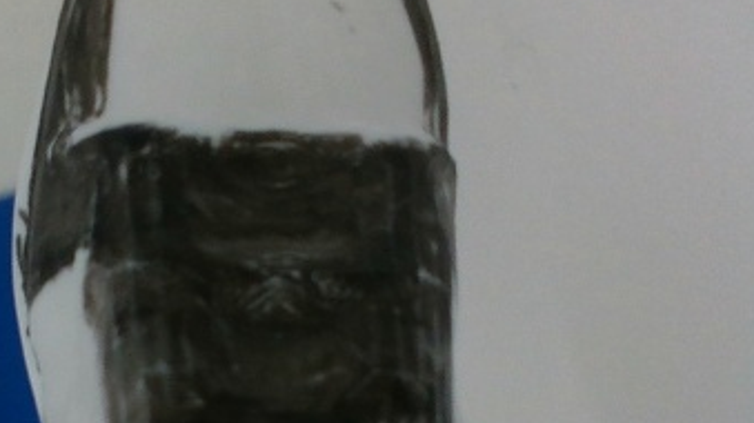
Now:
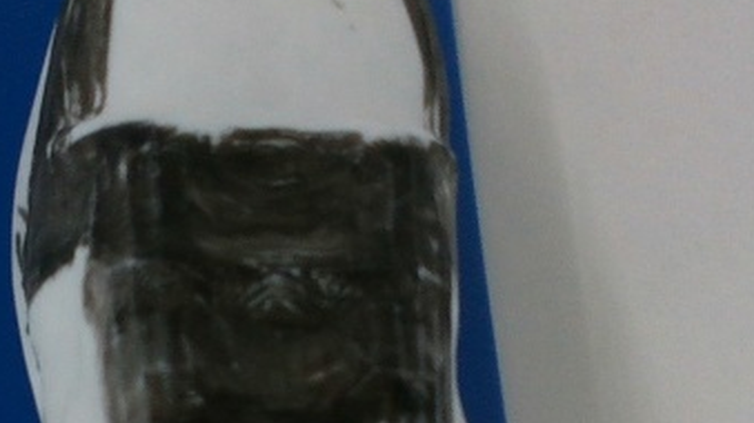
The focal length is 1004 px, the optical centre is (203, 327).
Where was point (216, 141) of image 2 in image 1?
moved
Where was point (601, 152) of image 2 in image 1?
hidden
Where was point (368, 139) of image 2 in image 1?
moved
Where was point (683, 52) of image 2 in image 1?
hidden
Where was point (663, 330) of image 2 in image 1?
out of view
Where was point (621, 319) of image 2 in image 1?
out of view
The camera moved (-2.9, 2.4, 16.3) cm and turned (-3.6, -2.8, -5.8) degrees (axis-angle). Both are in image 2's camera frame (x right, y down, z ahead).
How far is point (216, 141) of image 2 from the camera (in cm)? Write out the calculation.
Match in image 1: it moved, so can't triangulate
Depth by eye ≈ 10.6 cm
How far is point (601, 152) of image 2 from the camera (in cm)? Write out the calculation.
Match in image 1: hidden, so can't triangulate
Depth by eye ≈ 16.9 cm
